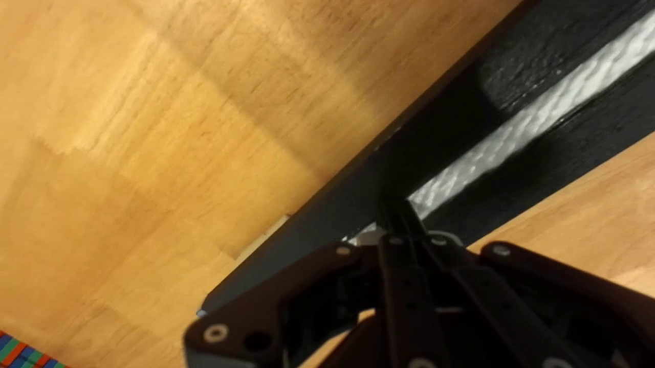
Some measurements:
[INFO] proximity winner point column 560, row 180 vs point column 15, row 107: point column 560, row 180
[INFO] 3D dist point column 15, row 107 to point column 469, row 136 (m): 0.271
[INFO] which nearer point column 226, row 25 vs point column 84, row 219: point column 226, row 25
